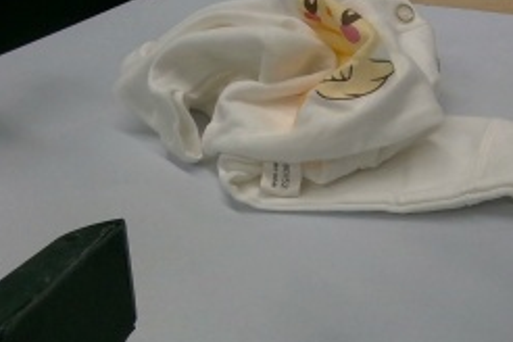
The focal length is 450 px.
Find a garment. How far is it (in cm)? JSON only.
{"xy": [307, 69], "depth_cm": 25.6}
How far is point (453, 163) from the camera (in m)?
0.230
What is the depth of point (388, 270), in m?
0.193
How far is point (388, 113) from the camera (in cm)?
21.7
